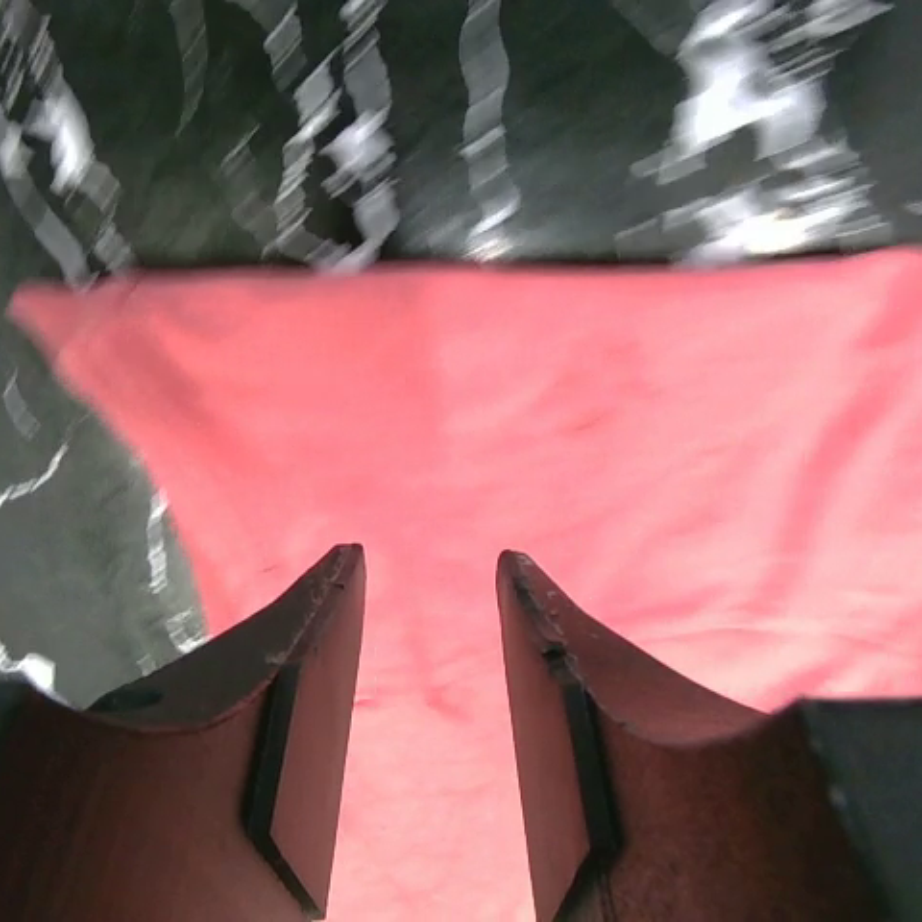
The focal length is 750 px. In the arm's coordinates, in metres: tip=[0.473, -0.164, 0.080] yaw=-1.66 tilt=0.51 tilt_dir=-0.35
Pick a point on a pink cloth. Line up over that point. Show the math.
Pink cloth: at (778, 469)
Going straight down, the gripper lands at: (401, 461)
Offset right in the picture ≈ 0.110 m
Offset up in the picture ≈ -0.006 m
Picture right, in the arm's axes = (cos(yaw), sin(yaw)) = (cos(-1.66), sin(-1.66)) = (-0.089, -0.996)
Picture up, in the arm's axes = (-sin(yaw), cos(yaw)) = (0.996, -0.089)
Move = offset right * picture right + offset up * picture up = 0.110 * (-0.089, -0.996) + (-0.006) * (0.996, -0.089) = (-0.016, -0.109) m
Target = tip + move = (0.473, -0.164) + (-0.016, -0.109) = (0.457, -0.273) m
Distance to move = sqrt((-0.016)^2 + (-0.109)^2) = 0.110 m
Lined up already (within 0.02 m)? 0.110 >= 0.02, so no
